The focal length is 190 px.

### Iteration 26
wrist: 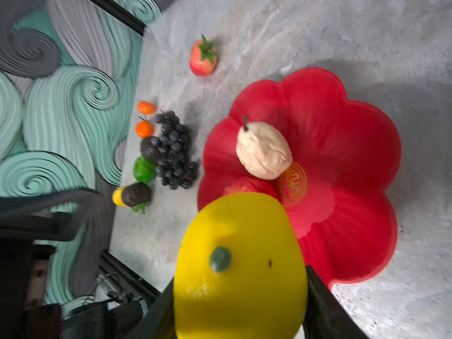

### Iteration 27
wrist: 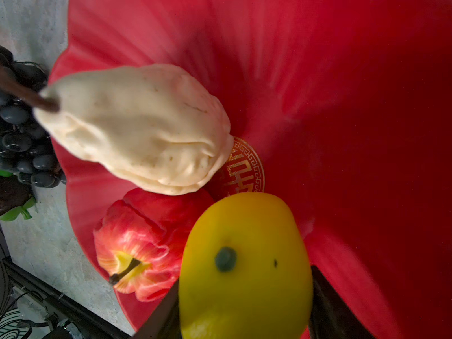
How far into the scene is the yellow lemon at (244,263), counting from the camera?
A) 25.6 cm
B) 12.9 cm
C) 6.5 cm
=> C
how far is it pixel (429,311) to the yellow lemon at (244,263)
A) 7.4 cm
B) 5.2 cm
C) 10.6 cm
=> A
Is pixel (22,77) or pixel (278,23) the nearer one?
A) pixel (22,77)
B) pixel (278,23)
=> B
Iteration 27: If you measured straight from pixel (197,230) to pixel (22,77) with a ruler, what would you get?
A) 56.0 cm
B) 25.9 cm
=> B
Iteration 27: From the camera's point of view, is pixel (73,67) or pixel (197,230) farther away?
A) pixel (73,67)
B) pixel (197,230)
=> A
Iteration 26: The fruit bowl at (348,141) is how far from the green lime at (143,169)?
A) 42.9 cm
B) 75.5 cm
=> A
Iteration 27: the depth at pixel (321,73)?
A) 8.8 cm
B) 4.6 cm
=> A
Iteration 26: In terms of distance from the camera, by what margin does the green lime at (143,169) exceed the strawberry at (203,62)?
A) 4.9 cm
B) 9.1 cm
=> B
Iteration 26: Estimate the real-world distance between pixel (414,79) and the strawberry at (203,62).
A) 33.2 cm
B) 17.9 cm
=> A
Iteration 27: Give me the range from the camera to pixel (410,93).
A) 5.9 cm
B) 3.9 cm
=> A
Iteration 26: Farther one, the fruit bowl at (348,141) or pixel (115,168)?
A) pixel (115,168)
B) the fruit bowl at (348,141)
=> A
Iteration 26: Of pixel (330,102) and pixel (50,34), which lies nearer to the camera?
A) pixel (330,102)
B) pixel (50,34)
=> A
